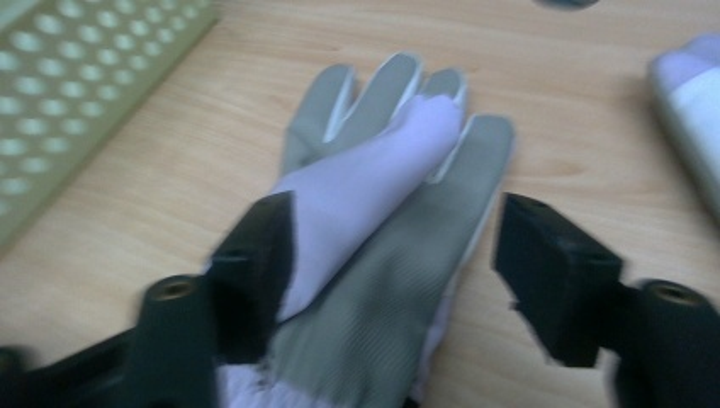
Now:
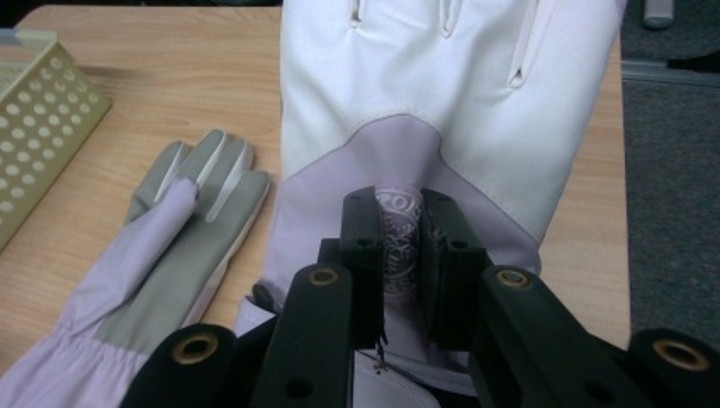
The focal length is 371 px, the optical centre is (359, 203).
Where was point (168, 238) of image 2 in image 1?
[397, 199]
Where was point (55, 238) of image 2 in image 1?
[139, 185]
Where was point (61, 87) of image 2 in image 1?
out of view
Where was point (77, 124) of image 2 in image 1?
[179, 31]
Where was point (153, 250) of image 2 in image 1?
[373, 216]
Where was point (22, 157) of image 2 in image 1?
[106, 57]
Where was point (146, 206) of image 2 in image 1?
[312, 147]
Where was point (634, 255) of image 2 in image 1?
out of view
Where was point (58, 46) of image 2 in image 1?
out of view
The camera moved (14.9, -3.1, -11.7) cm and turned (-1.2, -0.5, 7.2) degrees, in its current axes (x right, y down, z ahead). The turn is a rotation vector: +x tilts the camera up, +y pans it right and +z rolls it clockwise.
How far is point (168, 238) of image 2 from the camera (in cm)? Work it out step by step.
Same point in image 1: (397, 199)
Lens distortion: small
Without the rotation = (397, 199) rotated by (1.2, 0.5, -7.2) degrees = (399, 186)
Disparity in x = 399 - 168 = 231 px
Pixels from centre = 399 - 359 = 40 px
Depth = (focal length · move right - pixels from centre · move ahead) / disparity = (371 · 14.9 - 40 · (-11.7)) / 231 = (5527.9 - (-468)) / 231 = 5995.9 / 231 = 26.0 cm
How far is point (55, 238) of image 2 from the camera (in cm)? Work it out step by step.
Same point in image 1: (139, 185)
Lens distortion: small
Without the rotation = (139, 185) rotated by (1.2, 0.5, -7.2) degrees = (142, 205)
Disparity in x = 142 - 55 = 87 px
Pixels from centre = 142 - 359 = -217 px
Depth = (focal length · move right - pixels from centre · move ahead) / disparity = (371 · 14.9 - (-217) · (-11.7)) / 87 = (5527.9 - 2538.9) / 87 = 2989 / 87 = 34.4 cm
